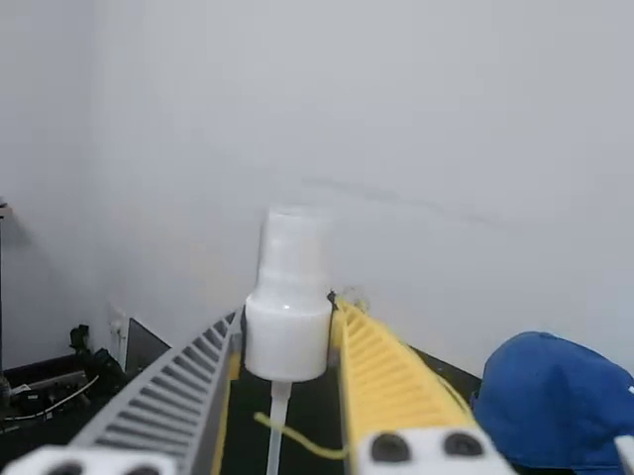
Range to the point at x=439, y=95 in metres? Roughly is fine. Digits only.
Answer:
0.58
Range to the point at x=386, y=102 in metres? Roughly is fine. Digits only.
Answer:
0.64
Range to the point at x=448, y=108 in metres? Roughly is fine. Digits only.
Answer:
0.58
